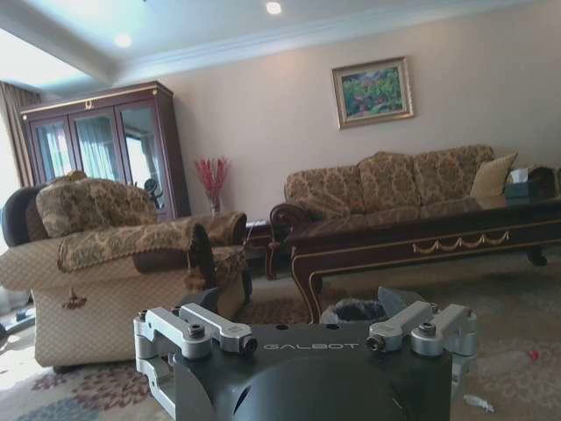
dist the surface at (34, 170) to the surface at (130, 54) - 5.1 feet
more remote of the surface at (125, 230) and the surface at (130, 54) - The surface at (130, 54)
the surface at (34, 170) depth estimate - 11.7 feet
the surface at (15, 252) vs the surface at (479, 13) closest - The surface at (15, 252)
the surface at (125, 230) / the surface at (479, 13) distance - 12.8 feet
